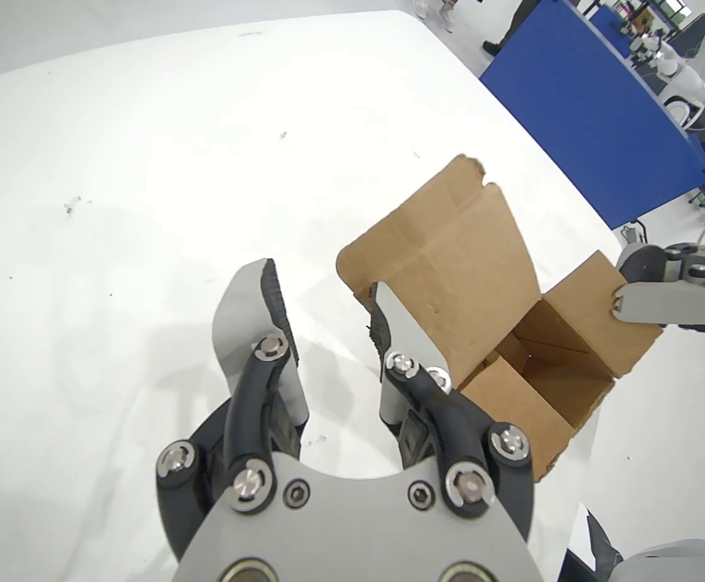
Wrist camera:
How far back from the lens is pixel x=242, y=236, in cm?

22.0

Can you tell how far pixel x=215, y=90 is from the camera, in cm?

26.0

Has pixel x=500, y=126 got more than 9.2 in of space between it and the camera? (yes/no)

yes

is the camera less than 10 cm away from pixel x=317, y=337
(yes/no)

no

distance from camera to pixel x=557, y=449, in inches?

5.6

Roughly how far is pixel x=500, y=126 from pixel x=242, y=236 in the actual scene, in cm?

46.9

